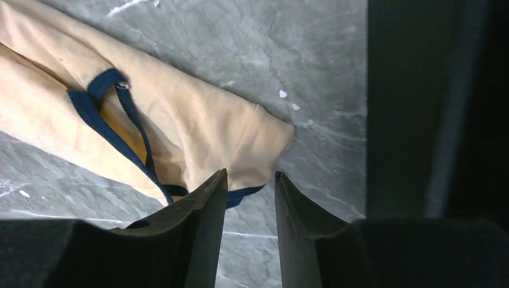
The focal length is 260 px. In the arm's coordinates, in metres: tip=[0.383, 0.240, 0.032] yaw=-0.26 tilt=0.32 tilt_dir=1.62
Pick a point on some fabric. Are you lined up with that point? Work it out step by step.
Fabric: at (212, 132)
Spot straight below the gripper: (250, 168)
Offset right in the image ≈ -0.020 m
Offset up in the image ≈ 0.025 m
Image right, in the arm's axes = (cos(yaw), sin(yaw)) = (cos(-0.26), sin(-0.26)) = (0.966, -0.257)
Image up, in the arm's axes = (-sin(yaw), cos(yaw)) = (0.257, 0.966)
Move = offset right · image right + offset up · image up = -0.020 · (0.966, -0.257) + 0.025 · (0.257, 0.966) = (-0.013, 0.029) m
New position = tip + move = (0.383, 0.240) + (-0.013, 0.029) = (0.370, 0.269) m
Distance to move = √((-0.013)² + 0.029²) = 0.032 m
Lined up (within 0.02 m)? 0.032 ≥ 0.02, so no
